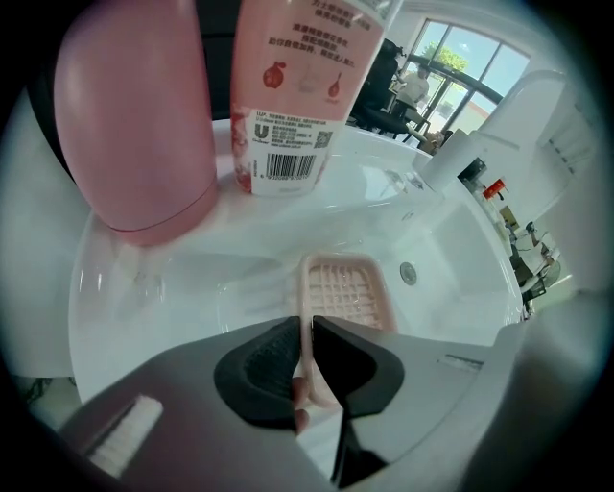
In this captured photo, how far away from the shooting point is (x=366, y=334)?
0.248 feet

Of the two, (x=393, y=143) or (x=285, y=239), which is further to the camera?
(x=393, y=143)

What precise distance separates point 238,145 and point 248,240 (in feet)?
0.199

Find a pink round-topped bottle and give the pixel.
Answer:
(134, 125)

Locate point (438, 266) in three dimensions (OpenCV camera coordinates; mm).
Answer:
(375, 58, 330)

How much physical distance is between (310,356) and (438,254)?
1.507 ft

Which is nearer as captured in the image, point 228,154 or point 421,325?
point 228,154

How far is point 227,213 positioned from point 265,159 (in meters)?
0.044

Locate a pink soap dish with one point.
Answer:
(347,287)

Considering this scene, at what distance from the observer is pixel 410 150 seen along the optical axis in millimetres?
197

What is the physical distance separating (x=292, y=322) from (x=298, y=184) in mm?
99

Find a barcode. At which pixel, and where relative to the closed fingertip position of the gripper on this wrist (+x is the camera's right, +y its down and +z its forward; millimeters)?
(290, 166), offset (-18, -101, -29)

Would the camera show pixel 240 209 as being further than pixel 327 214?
No

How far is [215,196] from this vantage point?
0.087m

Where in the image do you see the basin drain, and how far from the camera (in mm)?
[408, 273], 302 mm

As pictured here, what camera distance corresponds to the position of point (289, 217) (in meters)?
0.107

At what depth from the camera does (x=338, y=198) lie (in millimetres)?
126

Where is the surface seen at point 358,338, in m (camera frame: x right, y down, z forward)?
(0.029, 0.053, 0.072)

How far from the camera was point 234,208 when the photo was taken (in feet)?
0.305

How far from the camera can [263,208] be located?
100 mm

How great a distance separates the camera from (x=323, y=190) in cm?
12.3
